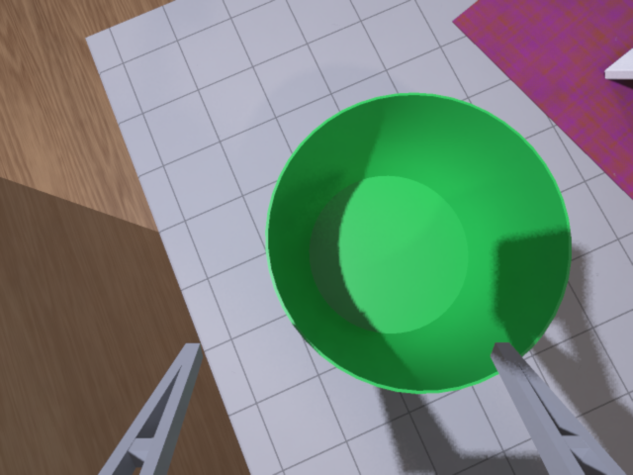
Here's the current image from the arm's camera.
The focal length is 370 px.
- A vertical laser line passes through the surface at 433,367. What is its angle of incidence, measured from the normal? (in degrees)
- 84 degrees
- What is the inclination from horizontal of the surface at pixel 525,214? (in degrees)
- 85 degrees
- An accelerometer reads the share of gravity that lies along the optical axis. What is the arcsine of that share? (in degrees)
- 82 degrees
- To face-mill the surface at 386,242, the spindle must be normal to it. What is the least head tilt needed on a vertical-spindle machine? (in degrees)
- 0 degrees
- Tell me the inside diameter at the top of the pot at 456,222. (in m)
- 0.132 meters
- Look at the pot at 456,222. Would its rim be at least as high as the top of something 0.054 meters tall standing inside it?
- Yes
